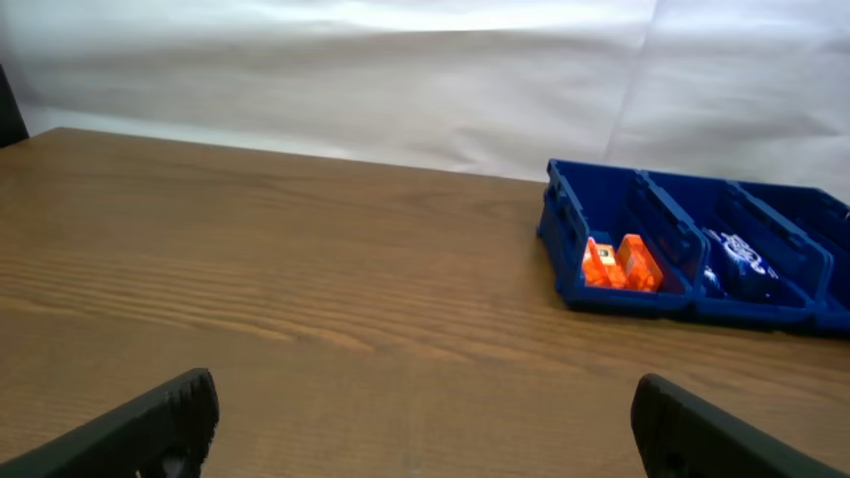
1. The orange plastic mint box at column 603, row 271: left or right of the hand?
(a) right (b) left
a
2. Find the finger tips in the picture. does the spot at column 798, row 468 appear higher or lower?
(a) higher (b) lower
b
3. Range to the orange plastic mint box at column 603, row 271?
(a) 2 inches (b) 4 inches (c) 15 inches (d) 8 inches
c
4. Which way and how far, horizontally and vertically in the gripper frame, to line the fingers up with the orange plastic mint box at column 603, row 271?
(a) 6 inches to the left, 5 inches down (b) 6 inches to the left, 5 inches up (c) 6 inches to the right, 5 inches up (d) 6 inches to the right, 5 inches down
d
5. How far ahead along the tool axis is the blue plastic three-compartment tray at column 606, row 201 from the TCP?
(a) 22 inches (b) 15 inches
b
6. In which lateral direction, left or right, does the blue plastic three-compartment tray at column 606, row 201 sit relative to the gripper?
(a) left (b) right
b
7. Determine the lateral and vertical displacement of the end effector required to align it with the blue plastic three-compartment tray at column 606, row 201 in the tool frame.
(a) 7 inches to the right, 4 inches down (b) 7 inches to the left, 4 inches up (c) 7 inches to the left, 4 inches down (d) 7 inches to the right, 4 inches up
a
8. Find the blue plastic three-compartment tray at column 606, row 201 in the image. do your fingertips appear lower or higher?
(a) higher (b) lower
b
